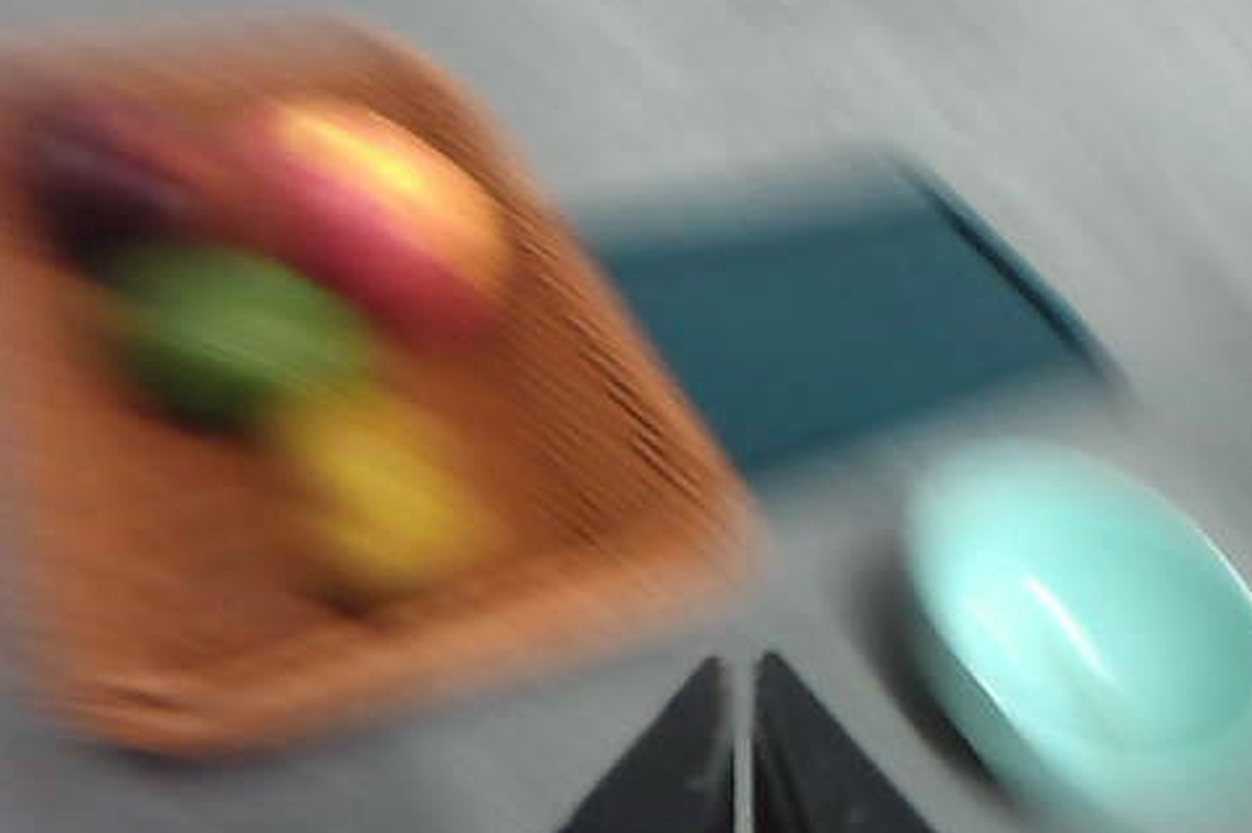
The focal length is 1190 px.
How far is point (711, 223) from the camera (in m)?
0.586
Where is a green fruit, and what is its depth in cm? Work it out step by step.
Position in the image: (229, 331)
Endpoints: (121, 346), (354, 312)
Span in pixels = sqrt((354 - 121)**2 + (346 - 312)**2) = 235 px
True span ~ 7.4 cm
Depth = focal length * true span / span in pixels = 1190 * 7.4 / 235 = 37.5 cm
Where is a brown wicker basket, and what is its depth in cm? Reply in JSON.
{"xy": [168, 619], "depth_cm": 36.0}
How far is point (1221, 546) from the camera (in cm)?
50.3
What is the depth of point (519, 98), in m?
0.634
